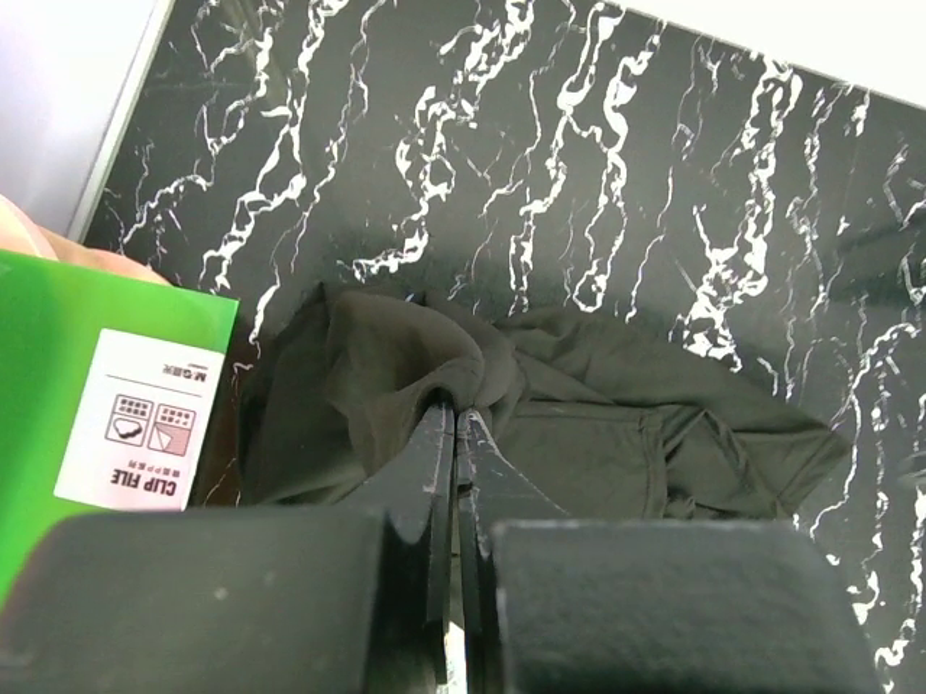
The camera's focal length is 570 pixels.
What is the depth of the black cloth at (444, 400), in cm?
45.5
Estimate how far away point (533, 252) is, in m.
0.461
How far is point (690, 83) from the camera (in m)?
0.487
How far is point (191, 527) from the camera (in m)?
0.034
